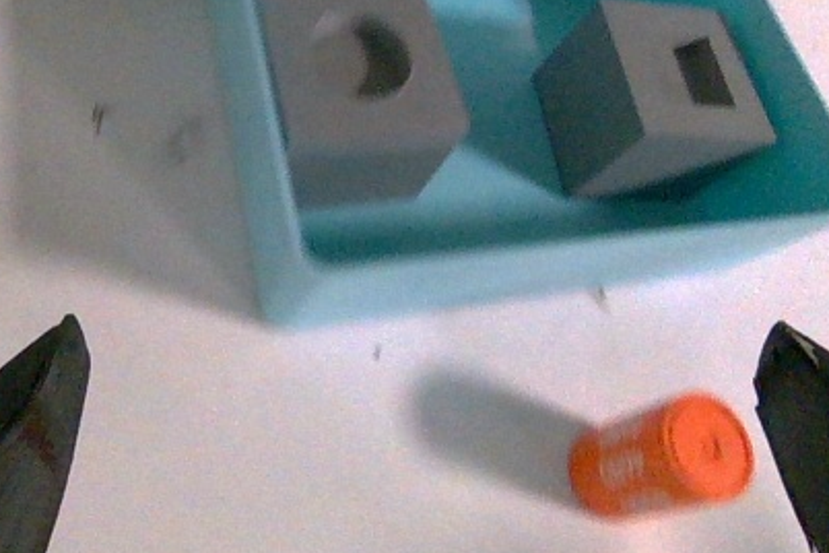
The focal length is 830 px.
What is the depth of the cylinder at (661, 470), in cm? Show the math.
Physical span ≈ 4.4 cm
Edges: (651, 406), (668, 510)
Span in pixels = sqrt((668 - 651)^2 + (510 - 406)^2) = 105 px
Depth = focal length * physical span / span in pixels = 830 * 4.4 / 105 = 34.8 cm
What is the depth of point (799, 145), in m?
0.455
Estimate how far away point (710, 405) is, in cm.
36.3
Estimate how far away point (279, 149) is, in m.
0.336
